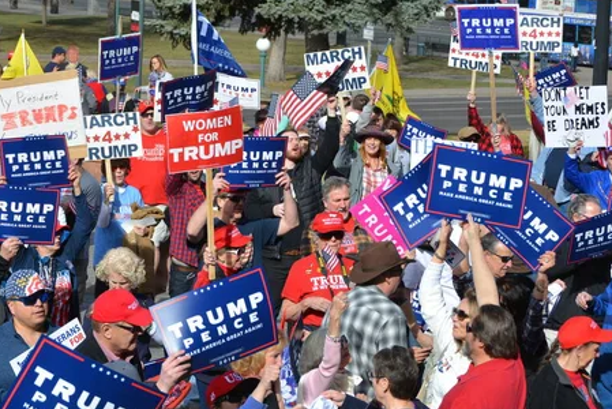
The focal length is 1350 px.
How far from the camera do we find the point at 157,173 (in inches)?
532

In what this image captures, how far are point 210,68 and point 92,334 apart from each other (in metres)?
6.75

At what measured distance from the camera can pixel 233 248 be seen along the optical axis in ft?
30.0

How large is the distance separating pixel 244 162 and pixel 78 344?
13.1 feet

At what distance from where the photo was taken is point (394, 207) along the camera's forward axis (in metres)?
8.93

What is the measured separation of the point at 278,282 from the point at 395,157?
5.09m

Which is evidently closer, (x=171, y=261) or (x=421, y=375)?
(x=421, y=375)

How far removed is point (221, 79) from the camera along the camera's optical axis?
15.6m

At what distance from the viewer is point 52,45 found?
51.6 metres

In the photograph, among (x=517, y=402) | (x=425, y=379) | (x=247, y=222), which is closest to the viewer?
(x=517, y=402)

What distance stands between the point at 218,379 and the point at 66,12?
69719 mm

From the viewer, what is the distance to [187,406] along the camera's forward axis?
585 cm

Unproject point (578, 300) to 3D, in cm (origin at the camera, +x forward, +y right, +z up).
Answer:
(913, 183, -64)

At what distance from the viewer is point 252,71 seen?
4822 centimetres

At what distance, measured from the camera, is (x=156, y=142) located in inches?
537

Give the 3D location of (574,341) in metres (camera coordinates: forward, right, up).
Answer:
(7.11, 1.40, -0.72)

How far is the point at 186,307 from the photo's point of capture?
6.67m

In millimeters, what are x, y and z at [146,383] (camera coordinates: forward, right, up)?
(6014, -710, -799)

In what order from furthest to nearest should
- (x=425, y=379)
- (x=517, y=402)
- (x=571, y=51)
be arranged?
1. (x=571, y=51)
2. (x=425, y=379)
3. (x=517, y=402)

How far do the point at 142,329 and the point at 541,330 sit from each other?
8.81 feet

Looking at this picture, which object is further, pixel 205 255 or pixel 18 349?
pixel 205 255

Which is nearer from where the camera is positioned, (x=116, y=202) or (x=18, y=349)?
(x=18, y=349)

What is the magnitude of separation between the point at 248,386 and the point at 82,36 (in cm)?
5181
